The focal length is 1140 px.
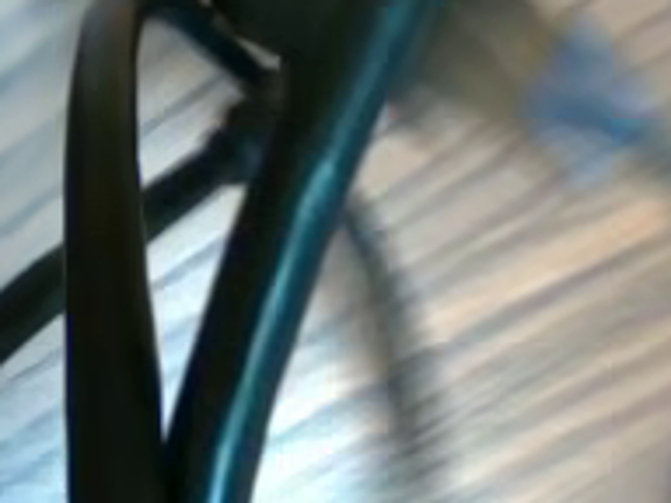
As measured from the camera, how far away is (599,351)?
8.27 inches

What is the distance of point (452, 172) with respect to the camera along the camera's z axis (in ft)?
0.61

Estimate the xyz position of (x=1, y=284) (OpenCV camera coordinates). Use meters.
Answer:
(-0.048, 0.005, 0.158)

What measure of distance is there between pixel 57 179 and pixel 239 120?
2.8cm

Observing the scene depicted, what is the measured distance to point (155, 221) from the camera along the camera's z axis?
16.4cm

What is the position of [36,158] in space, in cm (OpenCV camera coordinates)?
(-4.2, -1.3, 15.5)

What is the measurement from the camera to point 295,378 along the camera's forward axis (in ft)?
0.61

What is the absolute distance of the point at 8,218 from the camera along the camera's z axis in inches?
6.14

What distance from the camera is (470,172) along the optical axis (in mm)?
187

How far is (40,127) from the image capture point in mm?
155

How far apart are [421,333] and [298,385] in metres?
0.02

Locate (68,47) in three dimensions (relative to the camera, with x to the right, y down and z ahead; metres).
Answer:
(-0.037, -0.028, 0.153)

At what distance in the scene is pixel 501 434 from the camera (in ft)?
0.68

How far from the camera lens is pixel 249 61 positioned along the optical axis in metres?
0.16
